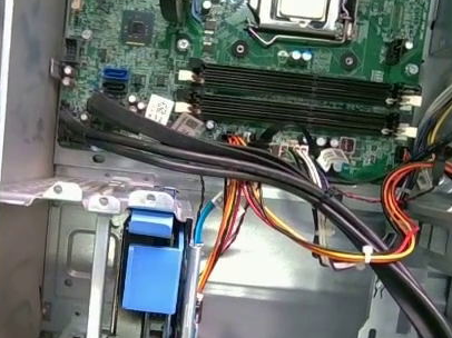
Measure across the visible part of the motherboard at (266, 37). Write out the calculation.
Physical span: about 24.5 cm
Edge pixels: (67, 14), (422, 55)
Span in the image = sqrt((422 - 67)^2 + (55 - 14)^2) = 357 px
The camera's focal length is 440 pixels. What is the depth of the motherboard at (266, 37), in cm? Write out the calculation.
Distance from the camera = focal length * physical span / span in the image = 440 * 24.5 / 357 = 30.2 cm
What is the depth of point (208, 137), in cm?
30.4
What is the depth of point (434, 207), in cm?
27.0
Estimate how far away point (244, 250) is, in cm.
33.1
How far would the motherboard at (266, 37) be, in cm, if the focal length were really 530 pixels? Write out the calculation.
Distance from the camera = focal length * physical span / span in the image = 530 * 24.5 / 357 = 36.4 cm
